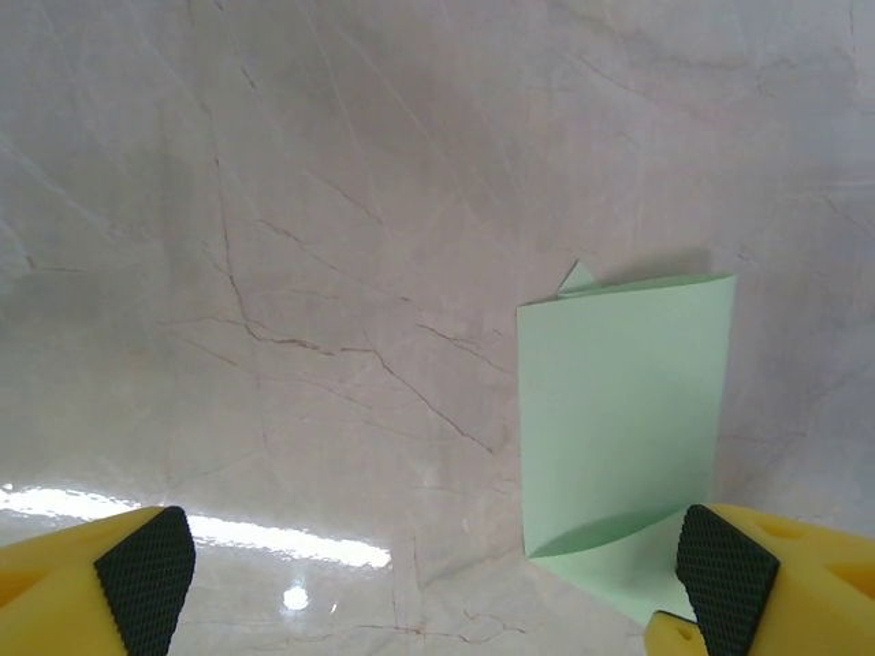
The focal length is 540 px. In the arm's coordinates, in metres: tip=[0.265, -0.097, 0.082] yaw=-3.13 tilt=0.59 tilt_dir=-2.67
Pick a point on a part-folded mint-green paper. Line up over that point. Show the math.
Part-folded mint-green paper: pixel (621, 361)
Where the gripper would land: (310, 417)
Gap right in the picture ≈ 0.122 m
Gap up in the picture ≈ -0.001 m
Picture right, in the arm's axes = (cos(yaw), sin(yaw)) = (cos(-3.13), sin(-3.13)) = (-1.000, -0.012)
Picture up, in the arm's axes = (-sin(yaw), cos(yaw)) = (0.012, -1.000)
Move = gap right × picture right + gap up × picture up = 0.122 × (-1.000, -0.012) + (-0.001) × (0.012, -1.000) = (-0.122, 0.000) m
Goal = tip + move = (0.265, -0.097) + (-0.122, 0.000) = (0.143, -0.097) m
Distance to move = √((-0.122)² + 0.000²) = 0.122 m
Lined up before moving (within 0.02 m)? 0.122 ≥ 0.02, so no
